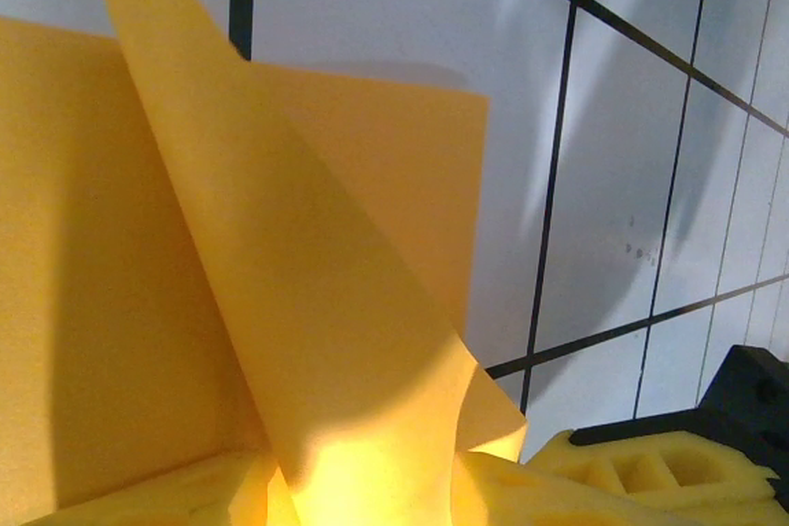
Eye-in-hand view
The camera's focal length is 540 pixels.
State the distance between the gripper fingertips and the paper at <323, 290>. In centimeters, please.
Close to 3.6 centimeters.
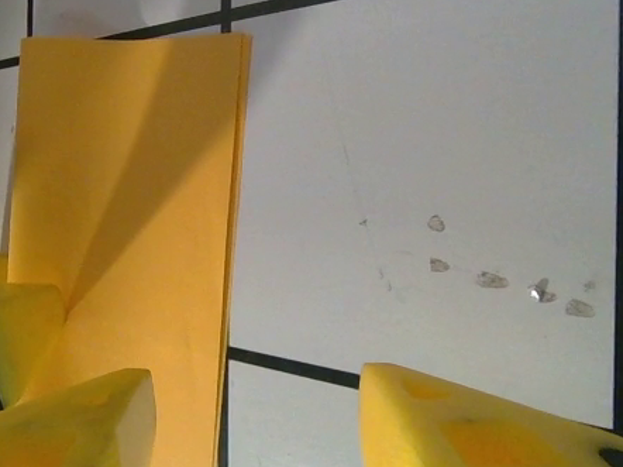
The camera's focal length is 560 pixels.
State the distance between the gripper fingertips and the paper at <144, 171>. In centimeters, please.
Close to 10.7 centimeters.
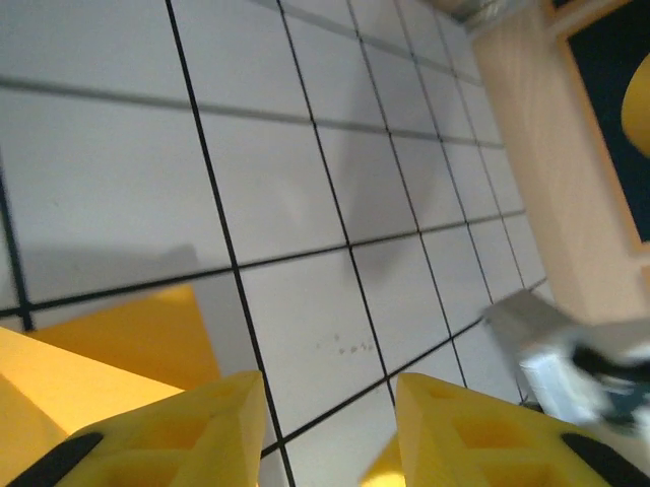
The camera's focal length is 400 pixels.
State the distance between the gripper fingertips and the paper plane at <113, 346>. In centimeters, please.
Close to 12.6 centimeters.
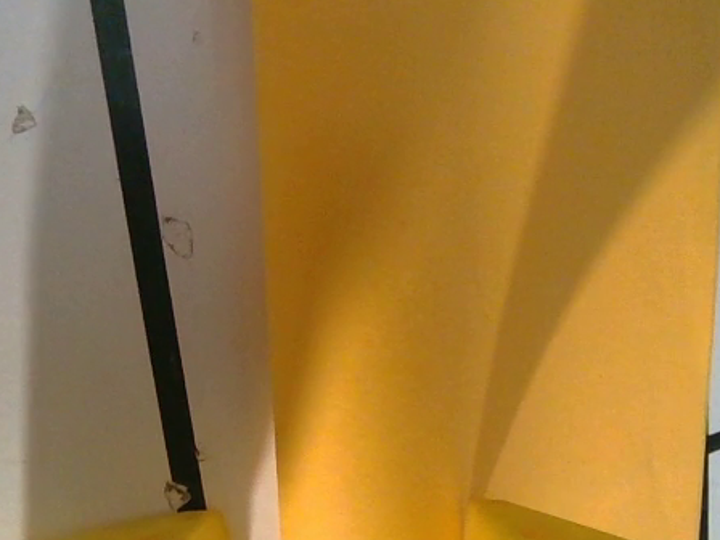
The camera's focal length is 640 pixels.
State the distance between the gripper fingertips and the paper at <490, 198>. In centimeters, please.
Close to 5.6 centimeters.
